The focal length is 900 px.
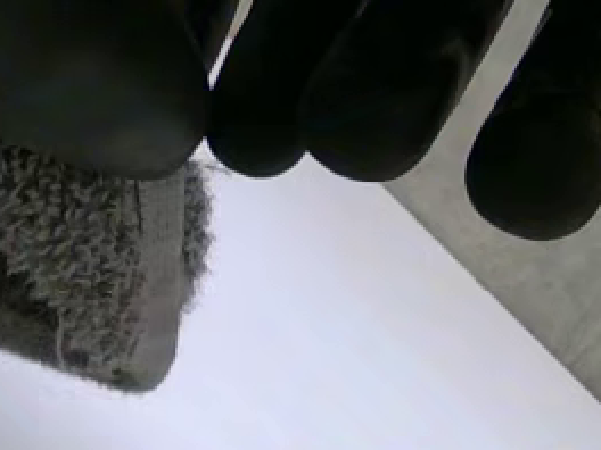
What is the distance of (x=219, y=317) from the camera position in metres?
0.48

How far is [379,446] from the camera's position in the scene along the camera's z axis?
46.1 centimetres

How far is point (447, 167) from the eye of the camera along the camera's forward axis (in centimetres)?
77.1

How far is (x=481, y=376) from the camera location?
59.7 centimetres

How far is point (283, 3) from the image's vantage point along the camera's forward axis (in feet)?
0.45

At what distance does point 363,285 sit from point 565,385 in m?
0.18

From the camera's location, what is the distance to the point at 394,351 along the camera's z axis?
55.5 cm

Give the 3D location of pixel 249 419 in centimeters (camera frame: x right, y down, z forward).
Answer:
(-2.5, 9.3, 42.5)

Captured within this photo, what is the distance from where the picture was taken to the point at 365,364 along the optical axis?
20.54 inches

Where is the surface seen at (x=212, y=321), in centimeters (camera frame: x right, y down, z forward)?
(-4.7, 5.1, 47.2)

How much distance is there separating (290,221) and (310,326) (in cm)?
12.0

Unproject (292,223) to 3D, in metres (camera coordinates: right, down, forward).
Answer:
(-0.006, -0.001, 0.625)

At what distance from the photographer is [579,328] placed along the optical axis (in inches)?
27.19

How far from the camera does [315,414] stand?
454 millimetres
